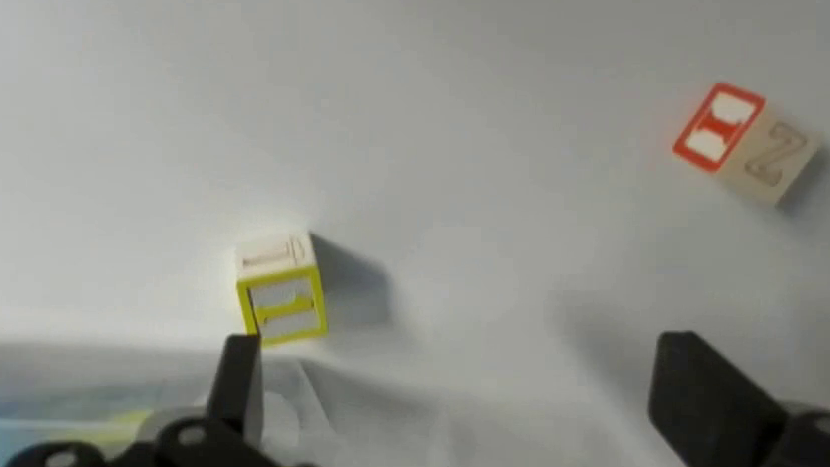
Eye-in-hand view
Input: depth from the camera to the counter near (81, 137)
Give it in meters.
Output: 0.260 m
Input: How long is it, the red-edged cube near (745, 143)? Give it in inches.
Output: 1.8 in
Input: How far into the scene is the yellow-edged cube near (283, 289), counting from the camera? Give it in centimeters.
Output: 26.3 cm
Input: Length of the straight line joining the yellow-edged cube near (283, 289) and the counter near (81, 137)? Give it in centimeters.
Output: 9.0 cm
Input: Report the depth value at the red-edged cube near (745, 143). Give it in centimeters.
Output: 26.0 cm
